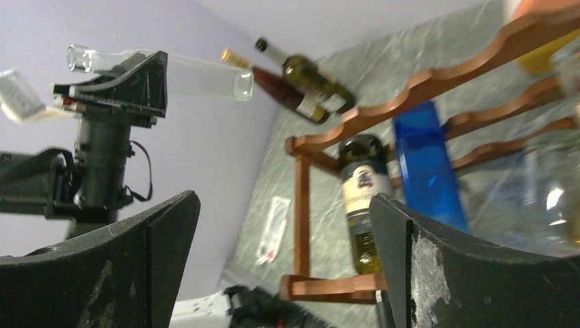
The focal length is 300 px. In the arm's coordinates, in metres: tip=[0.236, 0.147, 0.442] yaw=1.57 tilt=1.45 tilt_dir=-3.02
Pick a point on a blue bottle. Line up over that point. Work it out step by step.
Blue bottle: pixel (429, 180)
Going straight down, the gripper lands at: (516, 286)
Offset right in the picture ≈ -0.012 m
Offset up in the picture ≈ 0.100 m
Picture right, in the arm's axes = (cos(yaw), sin(yaw)) = (cos(1.57), sin(1.57)) = (0.001, 1.000)
Picture up, in the arm's axes = (-sin(yaw), cos(yaw)) = (-1.000, 0.001)
Move = offset right × picture right + offset up × picture up = -0.012 × (0.001, 1.000) + 0.100 × (-1.000, 0.001) = (-0.100, -0.012) m
New position = tip + move = (0.236, 0.147) + (-0.100, -0.012) = (0.136, 0.135) m
Length of the move = √((-0.100)² + (-0.012)²) = 0.101 m
Lined up before moving (within 0.02 m)? 0.101 ≥ 0.02, so no
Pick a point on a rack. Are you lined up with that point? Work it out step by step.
Rack: pixel (536, 29)
Going straight down, the gripper lands at: (516, 286)
Offset right in the picture ≈ 0.134 m
Offset up in the picture ≈ 0.176 m
Picture right, in the arm's axes = (cos(yaw), sin(yaw)) = (cos(1.57), sin(1.57)) = (0.001, 1.000)
Picture up, in the arm's axes = (-sin(yaw), cos(yaw)) = (-1.000, 0.001)
Move = offset right × picture right + offset up × picture up = 0.134 × (0.001, 1.000) + 0.176 × (-1.000, 0.001) = (-0.176, 0.134) m
New position = tip + move = (0.236, 0.147) + (-0.176, 0.134) = (0.060, 0.281) m
Length of the move = √((-0.176)² + 0.134²) = 0.221 m
Lined up (within 0.02 m)? 0.221 ≥ 0.02, so no
